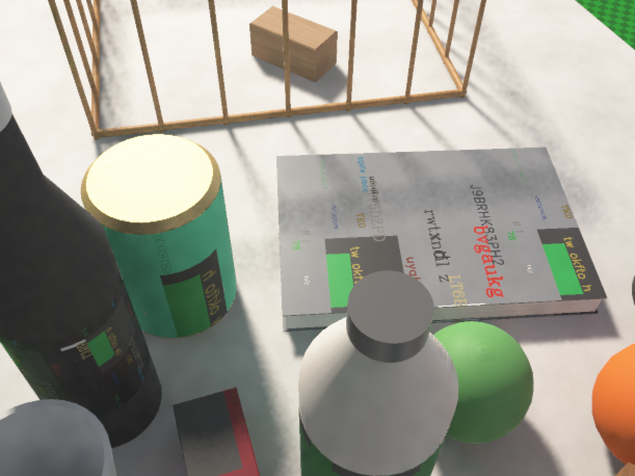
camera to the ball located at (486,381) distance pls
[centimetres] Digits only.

33.9

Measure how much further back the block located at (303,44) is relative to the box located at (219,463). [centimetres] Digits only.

22.7

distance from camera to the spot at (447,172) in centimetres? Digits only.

49.8

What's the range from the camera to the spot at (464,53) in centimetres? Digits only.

62.6

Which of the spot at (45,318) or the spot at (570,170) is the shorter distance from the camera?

spot at (45,318)

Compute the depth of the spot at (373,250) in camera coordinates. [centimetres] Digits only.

45.0

